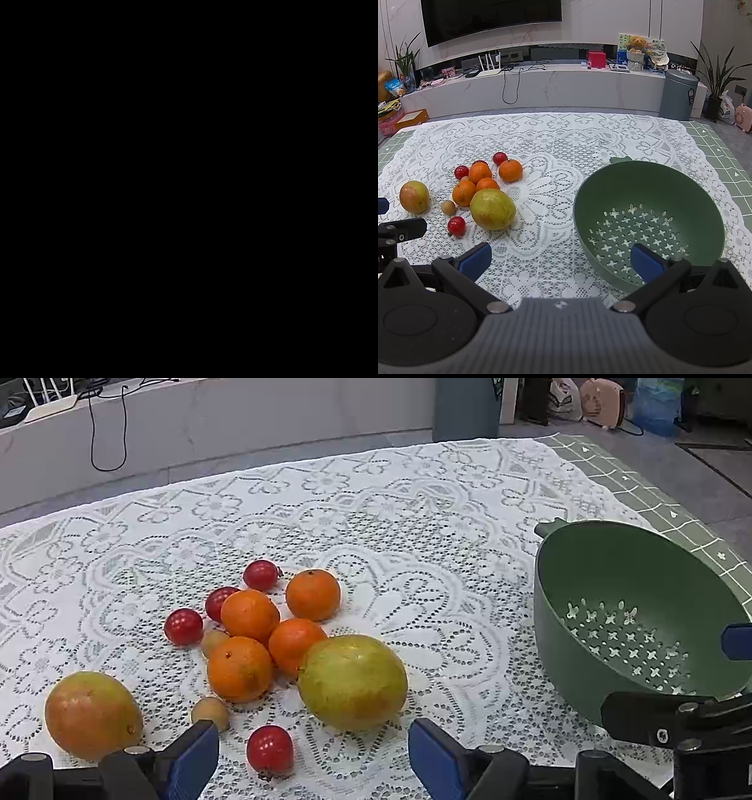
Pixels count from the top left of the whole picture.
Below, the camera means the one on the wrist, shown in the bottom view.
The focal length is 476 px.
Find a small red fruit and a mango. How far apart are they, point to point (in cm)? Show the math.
Small red fruit: pixel (270, 749), depth ~ 28.5 cm
Mango: pixel (93, 714), depth ~ 27.7 cm
Gap across the image ~ 11.6 cm
Depth gap = 28.5 - 27.7 = 0.8 cm
Straight-line distance = sqrt(gap across the image**2 + depth gap**2) = sqrt(11.6**2 + 0.8**2) = 11.6 cm
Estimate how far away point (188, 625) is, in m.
0.376
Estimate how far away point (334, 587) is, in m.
0.386
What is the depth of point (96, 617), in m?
0.418
